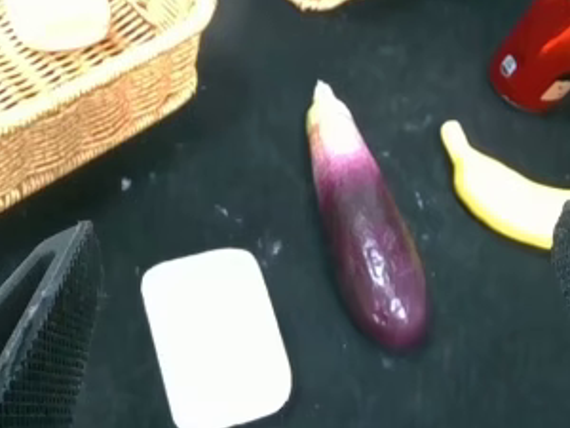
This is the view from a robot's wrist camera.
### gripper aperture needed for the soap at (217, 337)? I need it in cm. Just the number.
6

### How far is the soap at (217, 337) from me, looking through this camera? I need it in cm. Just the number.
30

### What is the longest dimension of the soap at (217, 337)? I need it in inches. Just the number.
3

